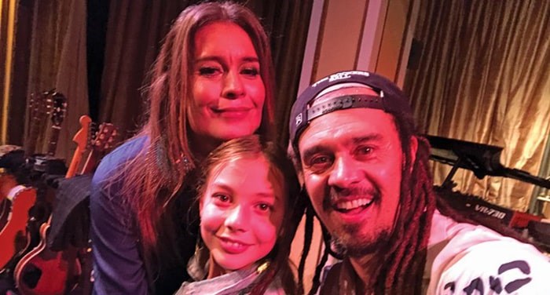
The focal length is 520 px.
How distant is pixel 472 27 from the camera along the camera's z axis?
8.82 ft

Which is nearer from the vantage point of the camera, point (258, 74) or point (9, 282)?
point (258, 74)

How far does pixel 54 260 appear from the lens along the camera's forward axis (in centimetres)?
209

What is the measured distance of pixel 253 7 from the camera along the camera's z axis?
2.92 m

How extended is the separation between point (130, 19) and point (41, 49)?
45 cm

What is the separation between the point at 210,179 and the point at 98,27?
6.31ft

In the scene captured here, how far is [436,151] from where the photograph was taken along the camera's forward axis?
62.1 inches

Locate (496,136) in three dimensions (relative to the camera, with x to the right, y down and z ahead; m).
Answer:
(1.11, -0.06, 2.59)

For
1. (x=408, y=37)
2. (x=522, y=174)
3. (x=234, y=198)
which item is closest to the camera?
(x=234, y=198)

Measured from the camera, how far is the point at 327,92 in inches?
34.9

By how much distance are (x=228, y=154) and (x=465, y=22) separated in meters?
2.11

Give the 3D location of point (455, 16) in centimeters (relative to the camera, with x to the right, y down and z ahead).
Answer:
(95, -70, 273)

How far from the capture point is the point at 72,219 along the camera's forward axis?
1.85 metres

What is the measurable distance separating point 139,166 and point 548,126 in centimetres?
207

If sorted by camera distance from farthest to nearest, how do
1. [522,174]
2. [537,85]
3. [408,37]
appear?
[537,85]
[408,37]
[522,174]

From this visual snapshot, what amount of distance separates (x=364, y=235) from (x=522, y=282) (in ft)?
0.88

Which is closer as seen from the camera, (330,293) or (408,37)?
(330,293)

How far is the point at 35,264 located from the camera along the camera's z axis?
206 cm

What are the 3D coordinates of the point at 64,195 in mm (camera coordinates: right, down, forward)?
(-770, 177, 1894)

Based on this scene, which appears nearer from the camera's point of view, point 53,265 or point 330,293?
point 330,293

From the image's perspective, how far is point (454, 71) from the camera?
2.74 m

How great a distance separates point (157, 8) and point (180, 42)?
5.68ft

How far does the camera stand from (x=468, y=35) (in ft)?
8.85
